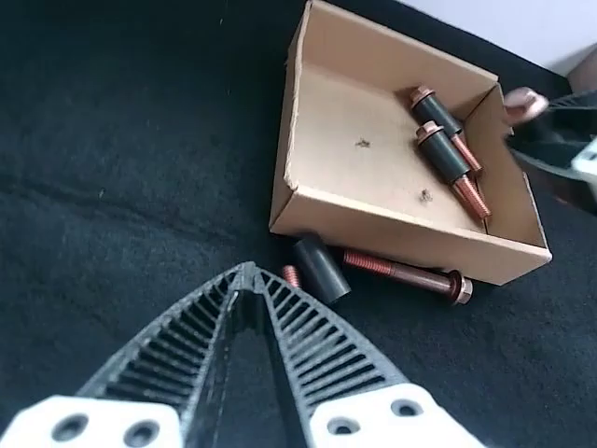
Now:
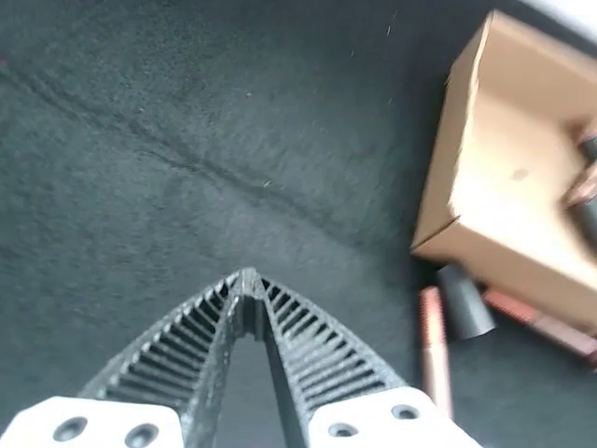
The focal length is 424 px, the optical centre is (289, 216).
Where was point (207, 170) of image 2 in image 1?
[27, 190]
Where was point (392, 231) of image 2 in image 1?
[245, 218]
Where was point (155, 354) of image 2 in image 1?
on the gripper
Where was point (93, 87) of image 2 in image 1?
out of view
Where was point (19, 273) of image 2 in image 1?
out of view
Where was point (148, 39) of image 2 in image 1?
out of view
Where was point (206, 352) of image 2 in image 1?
on the gripper
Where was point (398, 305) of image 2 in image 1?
hidden
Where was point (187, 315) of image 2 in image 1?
on the gripper
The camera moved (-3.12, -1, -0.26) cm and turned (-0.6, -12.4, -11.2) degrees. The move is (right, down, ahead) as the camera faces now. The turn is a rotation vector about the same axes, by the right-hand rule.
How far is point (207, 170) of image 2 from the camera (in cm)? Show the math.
In image 1: (27, 190)
Lens distortion: small
Without the rotation = (27, 190) rotated by (0.6, 12.4, 11.2) degrees = (149, 151)
Disparity in x = 149 - 207 = -58 px
Pixels from centre = 149 - 289 = -140 px
Depth = (focal length · move right - pixels from centre · move ahead) / disparity = (424 · (-3.12) - (-140) · (-0.26)) / (-58) = (-1322.88 - 36.4) / (-58) = -1359.28 / (-58) = 23.4 cm
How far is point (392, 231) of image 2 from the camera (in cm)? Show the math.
In image 1: (245, 218)
Lens distortion: small
Without the rotation = (245, 218) rotated by (0.6, 12.4, 11.2) degrees = (337, 214)
Disparity in x = 337 - 392 = -55 px
Pixels from centre = 337 - 289 = 48 px
Depth = (focal length · move right - pixels from centre · move ahead) / disparity = (424 · (-3.12) - 48 · (-0.26)) / (-55) = (-1322.88 - (-12.48)) / (-55) = -1310.4 / (-55) = 23.8 cm
